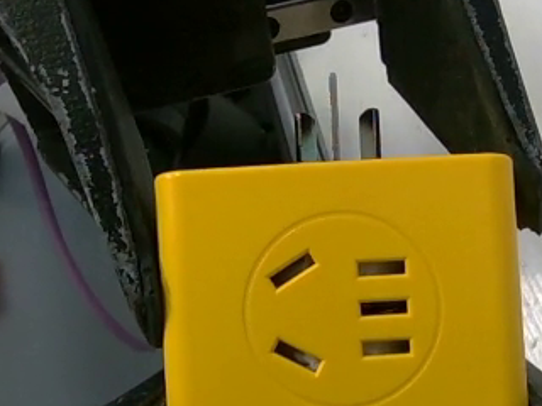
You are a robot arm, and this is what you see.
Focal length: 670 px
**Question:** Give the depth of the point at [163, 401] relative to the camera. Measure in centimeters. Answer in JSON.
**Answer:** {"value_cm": 11.0}

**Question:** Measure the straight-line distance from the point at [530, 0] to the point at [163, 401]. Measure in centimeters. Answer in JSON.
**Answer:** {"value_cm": 34.4}

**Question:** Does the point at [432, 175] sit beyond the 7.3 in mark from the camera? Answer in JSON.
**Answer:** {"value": false}

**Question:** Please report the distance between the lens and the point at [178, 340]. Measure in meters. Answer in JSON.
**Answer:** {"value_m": 0.106}

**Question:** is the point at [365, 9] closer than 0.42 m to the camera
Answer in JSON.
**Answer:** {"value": true}

